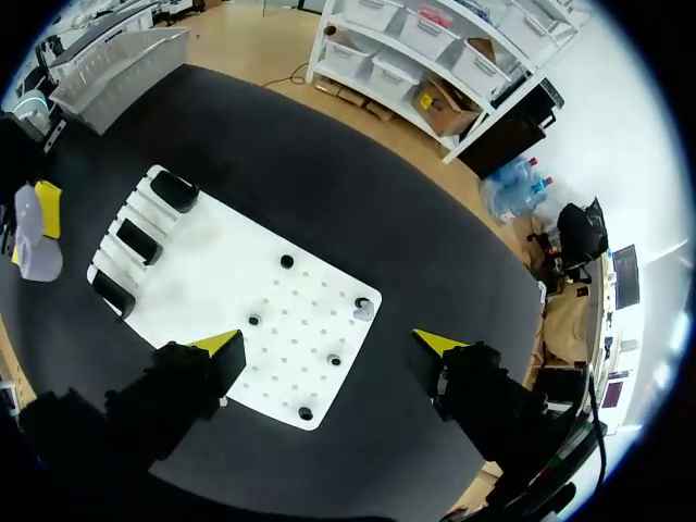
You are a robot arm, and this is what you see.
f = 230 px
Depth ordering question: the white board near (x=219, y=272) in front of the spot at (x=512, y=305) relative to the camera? yes
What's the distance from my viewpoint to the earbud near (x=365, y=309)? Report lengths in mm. 182 millimetres
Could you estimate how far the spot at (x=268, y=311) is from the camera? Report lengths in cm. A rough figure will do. 19 centimetres
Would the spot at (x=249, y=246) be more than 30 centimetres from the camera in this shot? no
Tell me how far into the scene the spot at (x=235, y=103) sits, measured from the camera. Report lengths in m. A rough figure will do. 0.25 metres
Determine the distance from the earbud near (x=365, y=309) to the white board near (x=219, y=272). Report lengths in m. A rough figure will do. 0.13 metres
